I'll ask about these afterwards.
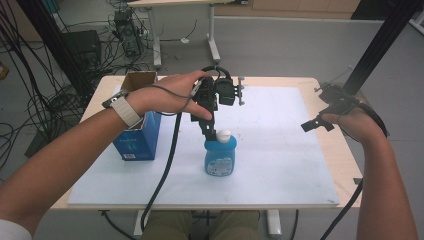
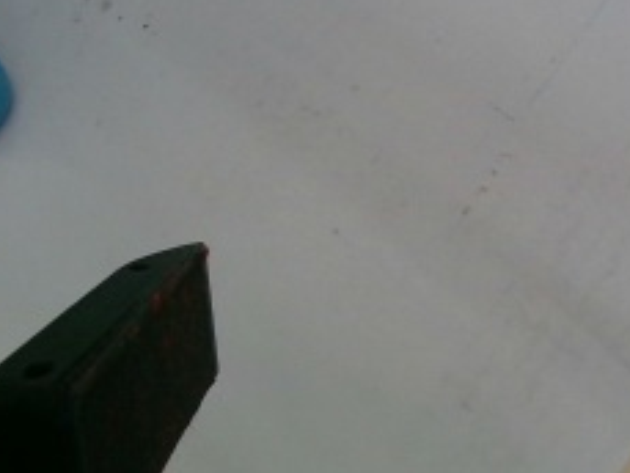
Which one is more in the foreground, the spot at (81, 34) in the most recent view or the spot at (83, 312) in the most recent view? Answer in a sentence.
The spot at (83, 312) in the most recent view is the nearer one.
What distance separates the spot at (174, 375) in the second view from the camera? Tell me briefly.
3.4 inches from the camera.
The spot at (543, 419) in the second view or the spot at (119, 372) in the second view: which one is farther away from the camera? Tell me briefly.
The spot at (543, 419) in the second view, by depth.
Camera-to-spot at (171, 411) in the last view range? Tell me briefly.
Depth: 3.3 inches.
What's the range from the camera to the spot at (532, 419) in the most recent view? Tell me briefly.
Looks like 9.2 inches.
